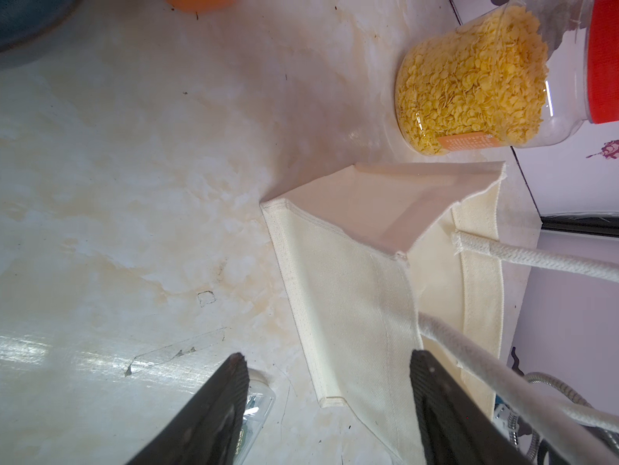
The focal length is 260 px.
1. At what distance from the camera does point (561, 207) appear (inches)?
Around 27.8 inches
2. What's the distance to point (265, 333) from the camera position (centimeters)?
Around 25.5 centimeters
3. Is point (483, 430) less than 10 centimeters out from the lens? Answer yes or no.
Yes
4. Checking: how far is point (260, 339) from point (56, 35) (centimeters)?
Around 24.4 centimeters
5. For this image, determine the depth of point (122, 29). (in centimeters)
Around 17.0 centimeters
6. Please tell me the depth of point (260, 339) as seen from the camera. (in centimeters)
Around 25.3 centimeters
